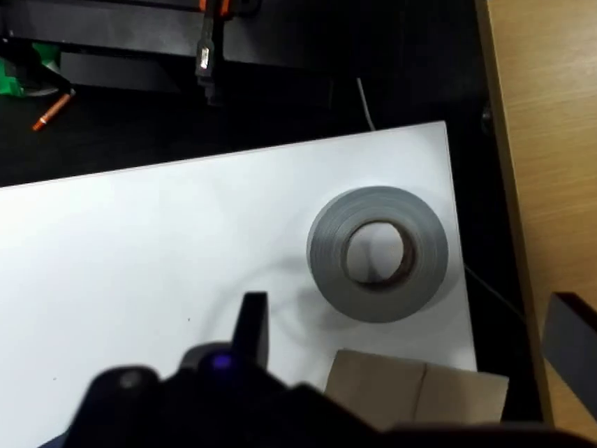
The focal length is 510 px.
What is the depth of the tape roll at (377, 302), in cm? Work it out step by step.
Actual span: about 15.5 cm
Opposite edges: (307, 254), (447, 254)
Span in the image = 447 - 307 = 140 px
Distance from the camera = focal length * actual span / span in the image = 510 * 15.5 / 140 = 56.5 cm
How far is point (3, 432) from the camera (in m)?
0.564
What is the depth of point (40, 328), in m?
0.553
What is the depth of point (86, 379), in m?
0.567
